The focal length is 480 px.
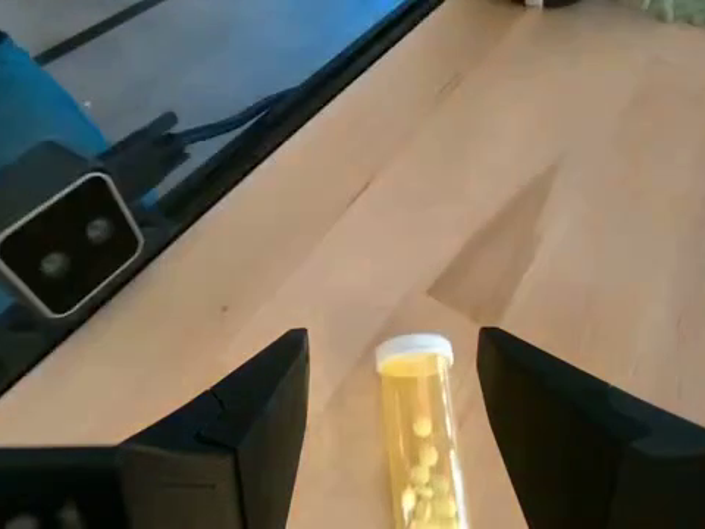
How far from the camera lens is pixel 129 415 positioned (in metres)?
0.163

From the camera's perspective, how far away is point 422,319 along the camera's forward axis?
189 millimetres

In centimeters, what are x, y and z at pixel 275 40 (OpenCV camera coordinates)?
(-25.6, -74.4, 157.8)

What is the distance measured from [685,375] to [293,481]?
6.56 inches

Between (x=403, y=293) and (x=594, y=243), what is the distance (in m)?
0.094

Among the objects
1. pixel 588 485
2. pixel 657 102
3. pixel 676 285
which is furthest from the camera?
pixel 657 102

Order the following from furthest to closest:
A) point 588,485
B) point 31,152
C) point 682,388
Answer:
point 682,388
point 31,152
point 588,485

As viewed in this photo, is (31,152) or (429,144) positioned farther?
(429,144)

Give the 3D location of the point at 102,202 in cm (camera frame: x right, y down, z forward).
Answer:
(-8.5, -2.1, 16.1)

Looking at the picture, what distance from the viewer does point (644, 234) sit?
0.219 meters

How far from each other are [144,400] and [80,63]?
65.12 inches

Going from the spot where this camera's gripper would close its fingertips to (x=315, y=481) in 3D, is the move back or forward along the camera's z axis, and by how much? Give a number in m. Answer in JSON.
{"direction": "forward", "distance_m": 0.045}

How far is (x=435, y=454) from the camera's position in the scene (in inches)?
6.31

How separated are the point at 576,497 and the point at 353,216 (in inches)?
6.37

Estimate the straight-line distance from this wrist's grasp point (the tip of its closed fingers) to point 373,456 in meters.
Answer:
0.068

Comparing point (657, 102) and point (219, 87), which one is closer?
point (657, 102)

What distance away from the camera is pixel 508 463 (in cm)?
9.0

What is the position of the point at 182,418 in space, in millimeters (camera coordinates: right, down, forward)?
(-23, 21, 65)

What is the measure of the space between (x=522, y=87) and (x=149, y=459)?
0.291 metres

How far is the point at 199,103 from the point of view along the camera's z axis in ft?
4.551

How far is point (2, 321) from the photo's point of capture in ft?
0.572

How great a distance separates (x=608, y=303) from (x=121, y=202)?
0.195m

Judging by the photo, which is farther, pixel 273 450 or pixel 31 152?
pixel 31 152

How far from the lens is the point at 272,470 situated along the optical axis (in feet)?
0.244

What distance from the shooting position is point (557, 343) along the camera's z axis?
18.6 cm

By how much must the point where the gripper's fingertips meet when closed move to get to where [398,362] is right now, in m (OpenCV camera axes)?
(0.005, 0.016, 0.061)

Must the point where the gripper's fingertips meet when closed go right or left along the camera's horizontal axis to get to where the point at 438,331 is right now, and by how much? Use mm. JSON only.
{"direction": "right", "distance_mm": 22}
